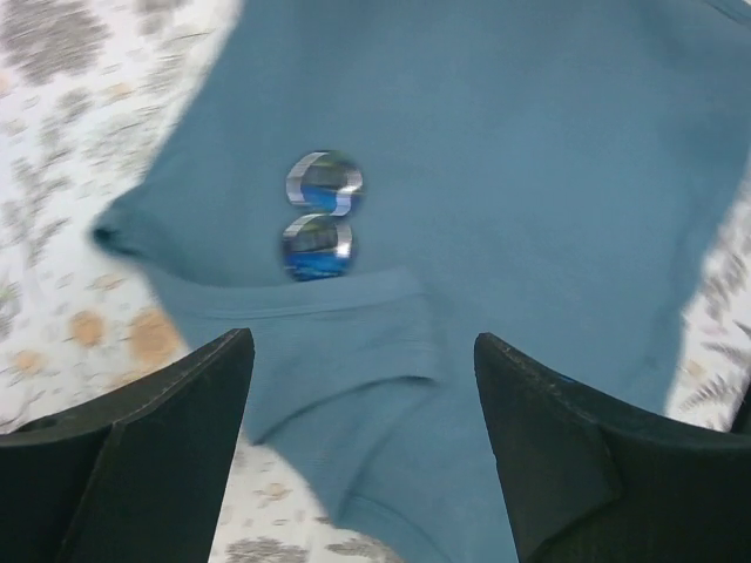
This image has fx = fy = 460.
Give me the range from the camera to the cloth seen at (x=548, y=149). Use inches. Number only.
11.7

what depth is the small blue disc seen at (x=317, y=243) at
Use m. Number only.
0.275

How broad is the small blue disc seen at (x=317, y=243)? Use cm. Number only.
4.1

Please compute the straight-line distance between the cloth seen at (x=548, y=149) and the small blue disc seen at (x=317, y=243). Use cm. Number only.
16.2

